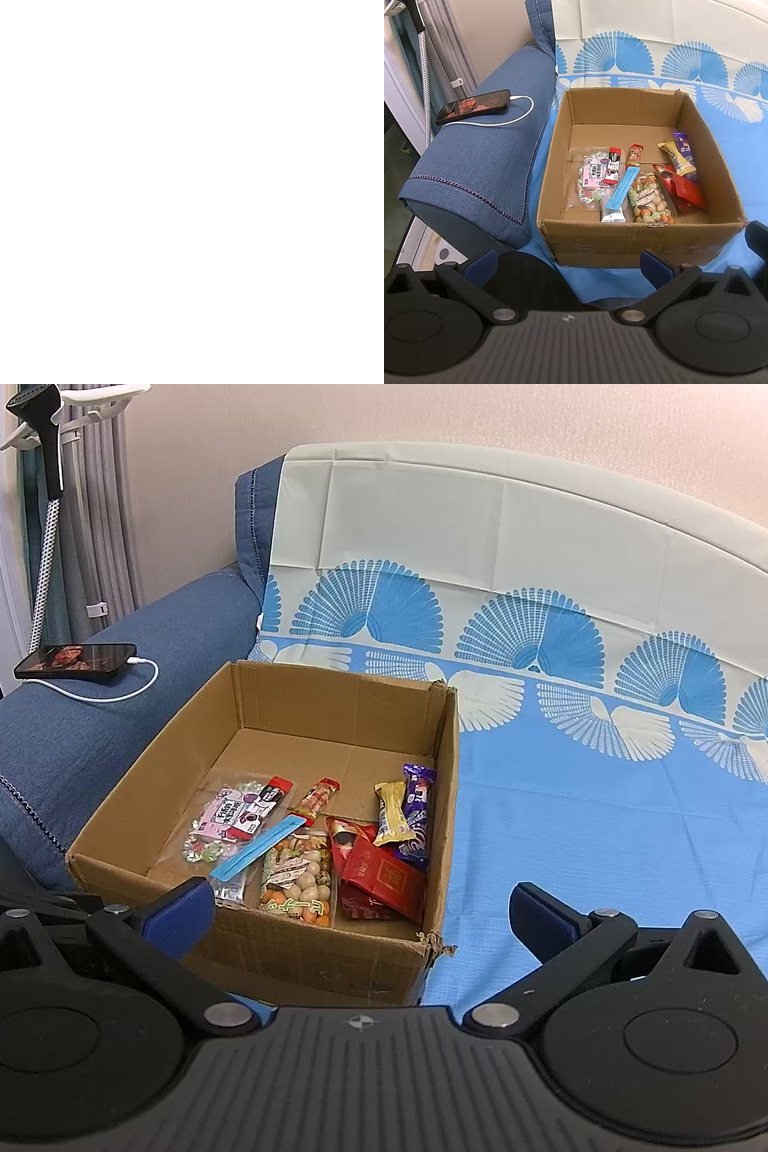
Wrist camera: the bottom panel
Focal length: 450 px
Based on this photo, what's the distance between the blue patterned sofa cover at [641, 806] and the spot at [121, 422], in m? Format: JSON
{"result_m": 1.360}

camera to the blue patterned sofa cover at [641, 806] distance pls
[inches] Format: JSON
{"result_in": 21.6}

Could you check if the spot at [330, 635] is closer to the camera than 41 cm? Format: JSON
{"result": false}

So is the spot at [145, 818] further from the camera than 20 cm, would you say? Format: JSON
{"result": true}

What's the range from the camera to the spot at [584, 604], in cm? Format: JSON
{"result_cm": 70.3}

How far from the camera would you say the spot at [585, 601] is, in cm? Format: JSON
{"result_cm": 70.1}

